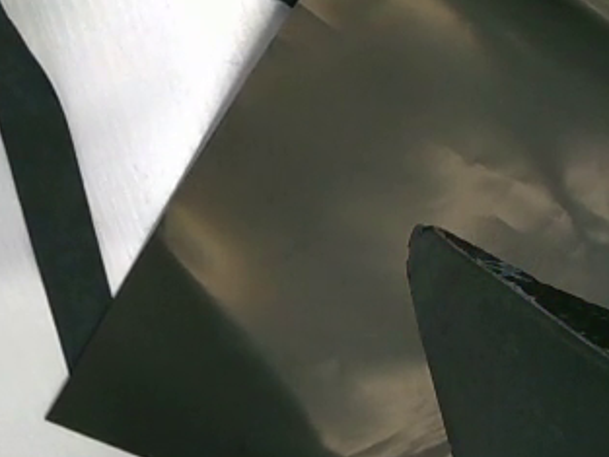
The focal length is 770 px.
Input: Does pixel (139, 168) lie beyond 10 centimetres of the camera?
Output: yes
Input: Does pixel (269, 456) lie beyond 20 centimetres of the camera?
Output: yes
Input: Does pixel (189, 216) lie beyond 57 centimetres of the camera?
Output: no
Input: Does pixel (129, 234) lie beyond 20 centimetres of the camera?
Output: yes
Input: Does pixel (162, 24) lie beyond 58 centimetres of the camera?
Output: no
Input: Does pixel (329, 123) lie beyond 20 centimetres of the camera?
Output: yes
